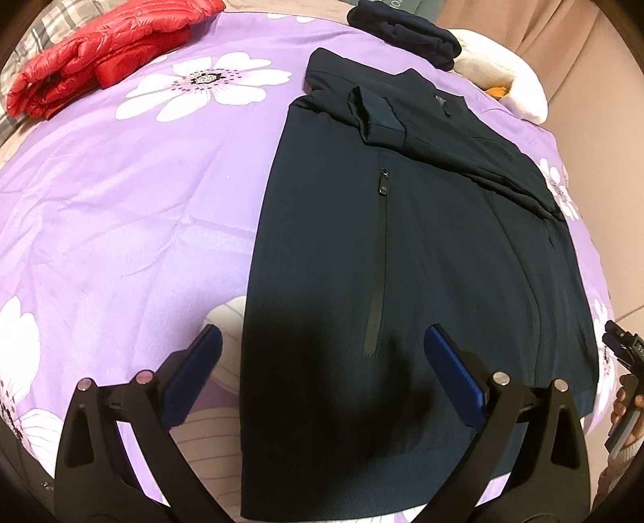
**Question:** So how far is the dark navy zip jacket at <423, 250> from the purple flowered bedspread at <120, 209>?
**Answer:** Roughly 245 mm.

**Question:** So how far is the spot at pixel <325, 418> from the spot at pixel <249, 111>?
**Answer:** Roughly 309 mm.

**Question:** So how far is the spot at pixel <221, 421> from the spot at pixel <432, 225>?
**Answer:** Roughly 210 mm.

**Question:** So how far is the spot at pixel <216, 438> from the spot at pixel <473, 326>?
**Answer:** Roughly 187 mm.

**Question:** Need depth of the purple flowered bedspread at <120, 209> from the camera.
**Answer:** Roughly 149 mm.

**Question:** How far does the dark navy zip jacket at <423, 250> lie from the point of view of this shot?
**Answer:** Roughly 179 mm.

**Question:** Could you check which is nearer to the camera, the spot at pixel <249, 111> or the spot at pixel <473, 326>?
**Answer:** The spot at pixel <473, 326>.

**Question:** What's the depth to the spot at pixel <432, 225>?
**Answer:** Roughly 197 mm.

